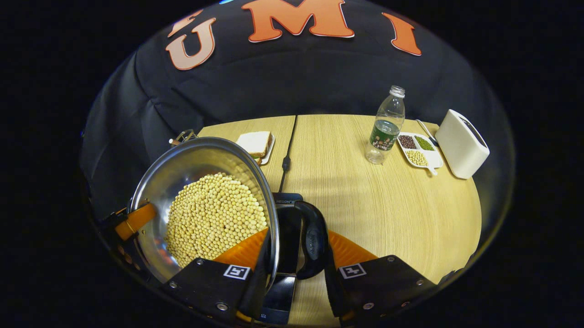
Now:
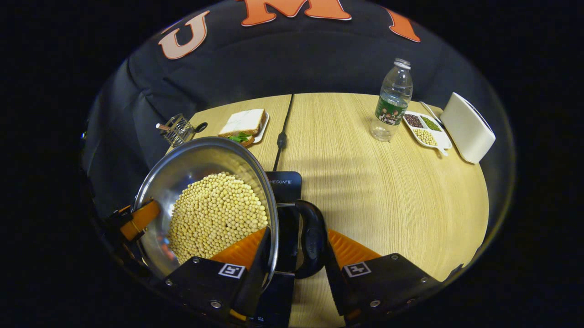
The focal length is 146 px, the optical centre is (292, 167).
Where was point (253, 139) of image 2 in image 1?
[261, 161]
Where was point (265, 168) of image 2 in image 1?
[272, 187]
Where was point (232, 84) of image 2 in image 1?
[239, 102]
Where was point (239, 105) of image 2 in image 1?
[246, 123]
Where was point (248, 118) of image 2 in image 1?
[256, 140]
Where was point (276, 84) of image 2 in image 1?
[281, 103]
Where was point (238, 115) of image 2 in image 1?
[246, 137]
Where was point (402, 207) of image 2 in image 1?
[389, 222]
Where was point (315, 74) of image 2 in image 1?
[318, 96]
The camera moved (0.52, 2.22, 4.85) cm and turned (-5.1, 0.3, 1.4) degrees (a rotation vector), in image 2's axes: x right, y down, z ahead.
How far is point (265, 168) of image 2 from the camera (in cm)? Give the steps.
Same point in image 1: (272, 187)
Lens distortion: small
With the camera's turn undone = (272, 187) rotated by (5.1, -0.3, -1.4) degrees = (272, 174)
Disparity in x = 272 − 265 = 7 px, too small to triangulate
Depth ≈ 29.6 cm
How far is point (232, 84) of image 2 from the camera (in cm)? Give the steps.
Same point in image 1: (239, 102)
Lens distortion: too large to triangulate
Depth ≈ 48.9 cm
